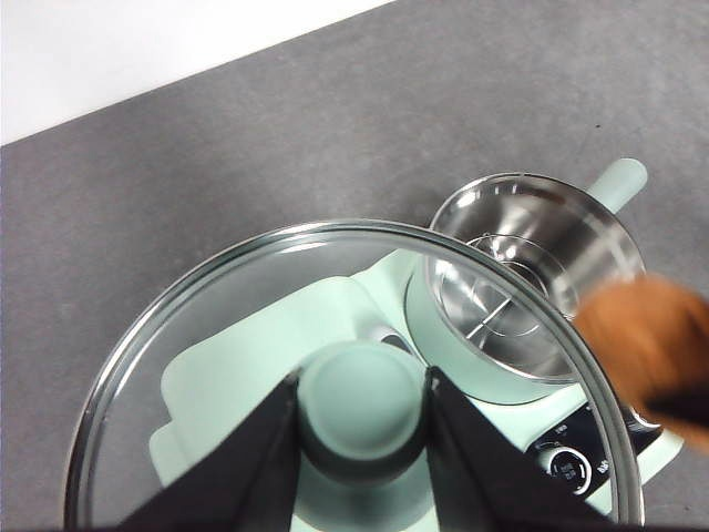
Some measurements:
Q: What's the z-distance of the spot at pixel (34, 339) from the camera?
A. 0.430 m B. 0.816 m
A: A. 0.430 m
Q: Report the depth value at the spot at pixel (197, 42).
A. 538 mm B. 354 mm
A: A. 538 mm
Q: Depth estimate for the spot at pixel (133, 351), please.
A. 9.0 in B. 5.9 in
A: B. 5.9 in
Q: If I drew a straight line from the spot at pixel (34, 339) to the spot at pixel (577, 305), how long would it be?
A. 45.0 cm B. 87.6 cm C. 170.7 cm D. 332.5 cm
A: A. 45.0 cm
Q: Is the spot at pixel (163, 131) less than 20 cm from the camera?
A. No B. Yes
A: A. No
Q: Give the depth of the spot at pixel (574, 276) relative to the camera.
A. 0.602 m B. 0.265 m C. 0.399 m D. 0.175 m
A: C. 0.399 m
